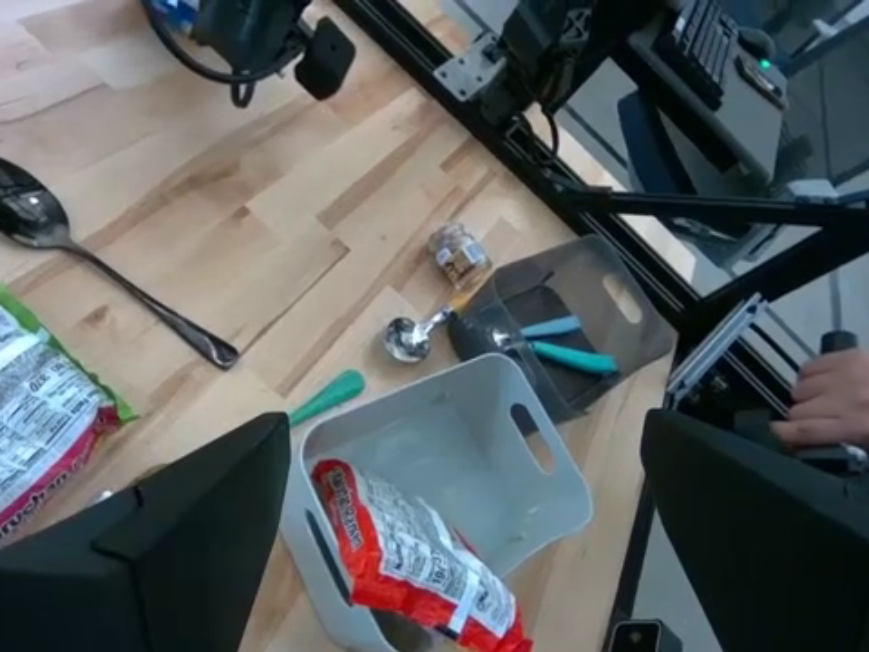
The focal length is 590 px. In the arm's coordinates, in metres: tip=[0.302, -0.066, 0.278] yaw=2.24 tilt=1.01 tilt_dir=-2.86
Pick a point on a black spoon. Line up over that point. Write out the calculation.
Black spoon: pixel (20, 207)
Where the gripper would land: (161, 601)
Error right in the image ≈ -0.134 m
Error up in the image ≈ 0.212 m
Image right, in the arm's axes = (cos(yaw), sin(yaw)) = (cos(2.24), sin(2.24)) = (-0.620, 0.784)
Image up, in the arm's axes = (-sin(yaw), cos(yaw)) = (-0.784, -0.620)
Move = error right × image right + error up × image up = -0.134 × (-0.620, 0.784) + 0.212 × (-0.784, -0.620) = (-0.083, -0.236) m
Goal = tip + move = (0.302, -0.066) + (-0.083, -0.236) = (0.219, -0.302) m
Distance to move = √((-0.083)² + (-0.236)²) = 0.250 m
Lined up before the move (within 0.02 m)? 0.250 ≥ 0.02, so no
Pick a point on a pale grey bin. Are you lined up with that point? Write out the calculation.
Pale grey bin: pixel (431, 437)
Where the gripper would land: (161, 601)
Error right in the image ≈ 0.176 m
Error up in the image ≈ 0.130 m
Image right, in the arm's axes = (cos(yaw), sin(yaw)) = (cos(2.24), sin(2.24)) = (-0.620, 0.784)
Image up, in the arm's axes = (-sin(yaw), cos(yaw)) = (-0.784, -0.620)
Move = error right × image right + error up × image up = 0.176 × (-0.620, 0.784) + 0.130 × (-0.784, -0.620) = (-0.211, 0.057) m
Goal = tip + move = (0.302, -0.066) + (-0.211, 0.057) = (0.091, -0.009) m
Distance to move = √((-0.211)² + 0.057²) = 0.219 m
Lined up (within 0.02 m)? 0.219 ≥ 0.02, so no
